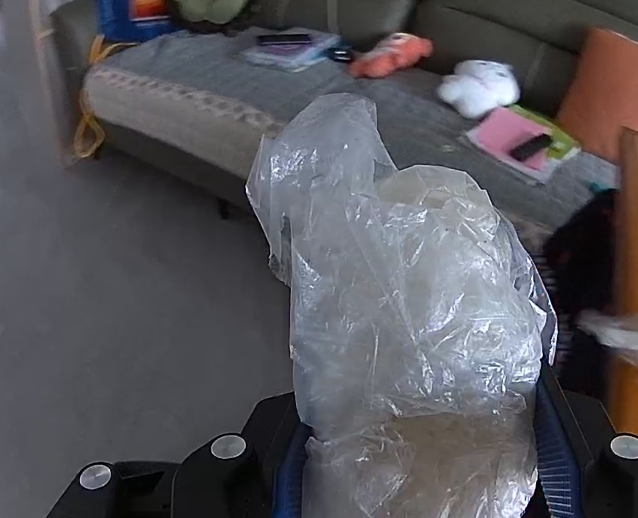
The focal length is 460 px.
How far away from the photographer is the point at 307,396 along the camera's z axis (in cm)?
8.0

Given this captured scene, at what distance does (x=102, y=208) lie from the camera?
4.565 feet

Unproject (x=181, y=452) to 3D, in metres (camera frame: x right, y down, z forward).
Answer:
(-0.302, 0.391, 0.879)

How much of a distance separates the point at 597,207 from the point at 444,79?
0.610 meters

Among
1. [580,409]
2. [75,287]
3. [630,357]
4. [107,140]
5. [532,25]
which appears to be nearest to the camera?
[580,409]

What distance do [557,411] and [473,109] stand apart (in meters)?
1.042

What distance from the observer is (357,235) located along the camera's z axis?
79 mm

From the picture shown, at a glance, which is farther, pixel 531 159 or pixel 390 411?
pixel 531 159

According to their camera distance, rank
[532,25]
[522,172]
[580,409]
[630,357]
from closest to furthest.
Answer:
[580,409], [630,357], [522,172], [532,25]

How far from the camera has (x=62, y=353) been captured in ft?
3.363

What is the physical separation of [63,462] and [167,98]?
0.865 m

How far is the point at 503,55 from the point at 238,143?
721 millimetres

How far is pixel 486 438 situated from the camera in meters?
0.077

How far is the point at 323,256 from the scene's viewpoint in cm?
8.0

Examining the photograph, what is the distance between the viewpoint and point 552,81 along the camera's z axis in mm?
1028

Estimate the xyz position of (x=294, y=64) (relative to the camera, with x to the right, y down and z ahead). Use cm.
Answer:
(-8.1, -49.3, 111.8)

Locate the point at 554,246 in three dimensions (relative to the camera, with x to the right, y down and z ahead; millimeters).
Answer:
(347, -19, 625)

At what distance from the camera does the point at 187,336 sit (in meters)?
1.081

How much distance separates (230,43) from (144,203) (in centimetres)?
55.4

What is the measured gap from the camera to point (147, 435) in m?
0.900

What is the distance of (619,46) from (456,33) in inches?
17.73

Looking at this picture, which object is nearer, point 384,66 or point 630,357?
point 630,357

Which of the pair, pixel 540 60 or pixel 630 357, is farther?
pixel 540 60
